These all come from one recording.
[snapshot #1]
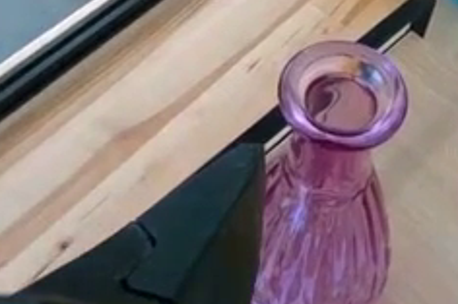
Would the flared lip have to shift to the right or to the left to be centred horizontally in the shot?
left
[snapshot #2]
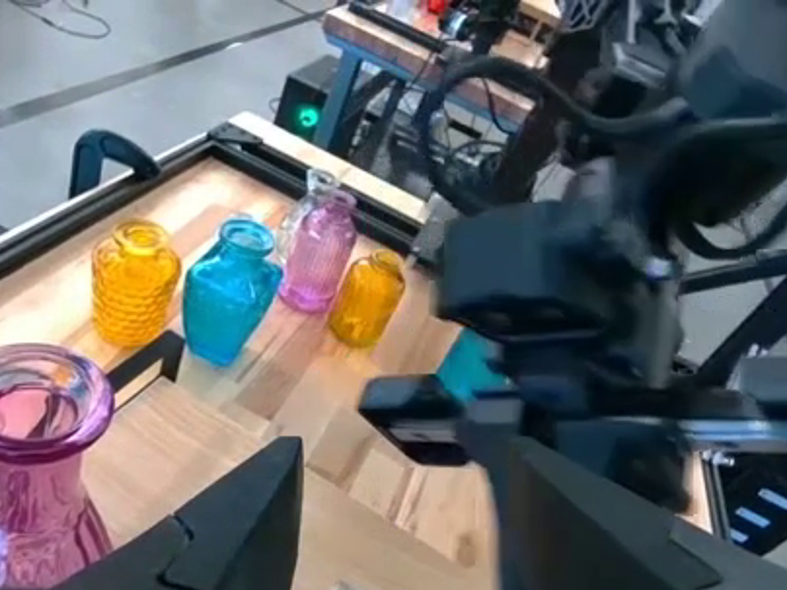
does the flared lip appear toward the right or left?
left
